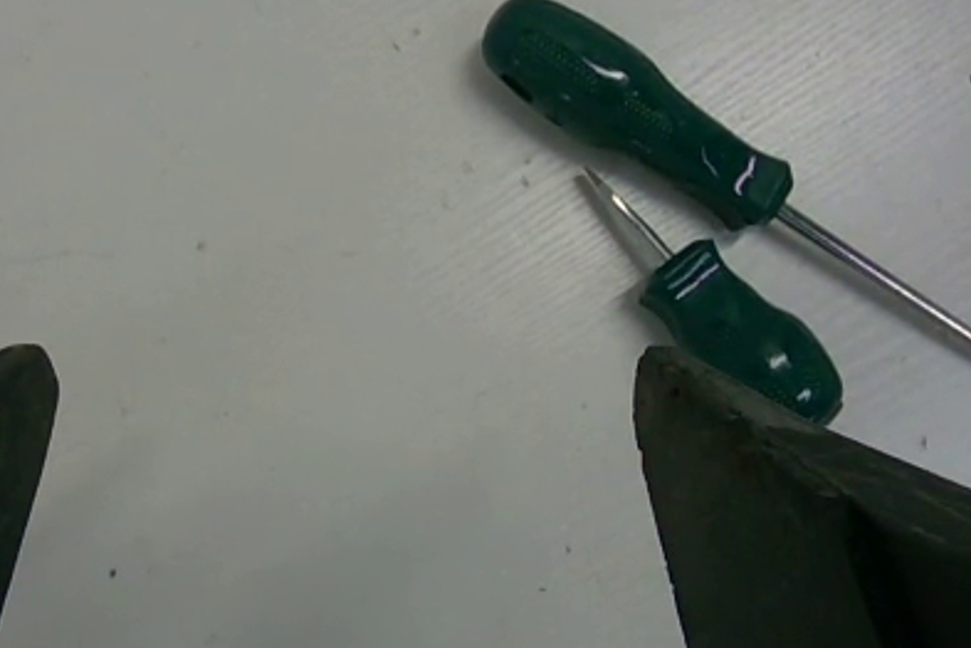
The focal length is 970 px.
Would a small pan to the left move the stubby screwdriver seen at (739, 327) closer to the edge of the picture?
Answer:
yes
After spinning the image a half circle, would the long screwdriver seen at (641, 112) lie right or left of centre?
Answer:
left
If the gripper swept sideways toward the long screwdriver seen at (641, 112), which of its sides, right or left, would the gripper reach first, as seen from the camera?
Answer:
left
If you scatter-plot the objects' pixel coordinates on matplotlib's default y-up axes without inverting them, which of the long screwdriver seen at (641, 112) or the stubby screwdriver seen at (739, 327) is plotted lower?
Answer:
the long screwdriver
